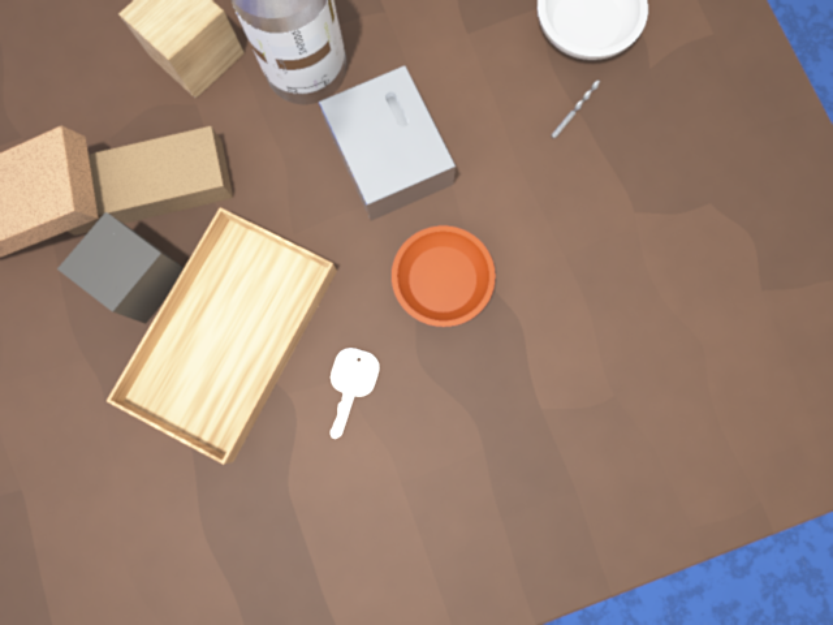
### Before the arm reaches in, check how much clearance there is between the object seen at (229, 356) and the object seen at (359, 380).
2.8 cm

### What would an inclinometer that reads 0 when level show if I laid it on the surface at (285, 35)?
90 deg

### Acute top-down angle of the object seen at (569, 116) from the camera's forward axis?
43 deg

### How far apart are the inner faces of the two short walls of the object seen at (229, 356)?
13.6 cm

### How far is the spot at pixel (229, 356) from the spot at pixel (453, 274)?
15.5 cm

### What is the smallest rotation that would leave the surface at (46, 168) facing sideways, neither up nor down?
74 deg

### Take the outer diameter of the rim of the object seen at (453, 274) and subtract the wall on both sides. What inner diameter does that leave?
5.9 cm

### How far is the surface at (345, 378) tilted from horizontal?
0 deg

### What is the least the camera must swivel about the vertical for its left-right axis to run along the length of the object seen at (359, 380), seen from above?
73 deg

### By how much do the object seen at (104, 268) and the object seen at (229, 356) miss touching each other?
0.5 cm

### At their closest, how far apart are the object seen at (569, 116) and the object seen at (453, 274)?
9.3 cm

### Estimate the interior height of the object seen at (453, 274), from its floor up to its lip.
1.0 cm

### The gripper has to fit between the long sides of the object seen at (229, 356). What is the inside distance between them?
8.0 cm

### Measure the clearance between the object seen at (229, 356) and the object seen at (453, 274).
3.7 cm

